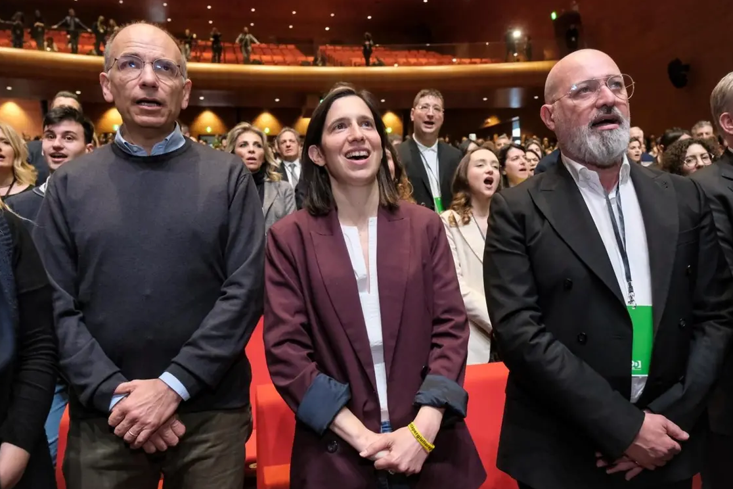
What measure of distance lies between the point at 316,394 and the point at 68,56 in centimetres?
1324

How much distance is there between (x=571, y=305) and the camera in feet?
4.91

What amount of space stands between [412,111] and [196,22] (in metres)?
13.8

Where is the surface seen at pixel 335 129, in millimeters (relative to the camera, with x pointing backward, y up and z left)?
(-1655, 344, 91)

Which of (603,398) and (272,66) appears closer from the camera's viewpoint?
(603,398)

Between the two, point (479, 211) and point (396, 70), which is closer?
point (479, 211)

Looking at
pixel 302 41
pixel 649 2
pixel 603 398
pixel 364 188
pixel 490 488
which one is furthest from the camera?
pixel 302 41

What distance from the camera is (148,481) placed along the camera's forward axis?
152 cm

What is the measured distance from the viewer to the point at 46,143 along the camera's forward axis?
2.77 m

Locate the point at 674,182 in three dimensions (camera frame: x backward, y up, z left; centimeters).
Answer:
(-161, 18, -89)

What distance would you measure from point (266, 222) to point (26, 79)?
452 inches

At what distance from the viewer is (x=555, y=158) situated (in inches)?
116

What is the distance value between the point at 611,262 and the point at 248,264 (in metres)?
1.00

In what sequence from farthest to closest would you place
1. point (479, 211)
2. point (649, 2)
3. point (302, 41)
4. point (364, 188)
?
point (302, 41), point (649, 2), point (479, 211), point (364, 188)

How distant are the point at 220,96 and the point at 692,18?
11.0m

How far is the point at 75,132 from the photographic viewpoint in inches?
110

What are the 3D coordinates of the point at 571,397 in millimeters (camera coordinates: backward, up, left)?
(-1400, -384, -516)

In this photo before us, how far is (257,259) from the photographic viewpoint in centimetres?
161

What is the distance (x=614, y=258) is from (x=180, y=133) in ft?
4.32

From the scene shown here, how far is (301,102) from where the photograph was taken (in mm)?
15552

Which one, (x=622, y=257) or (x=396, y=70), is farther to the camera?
(x=396, y=70)

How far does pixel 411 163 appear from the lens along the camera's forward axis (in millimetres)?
4141

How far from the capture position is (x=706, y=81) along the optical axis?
1037cm
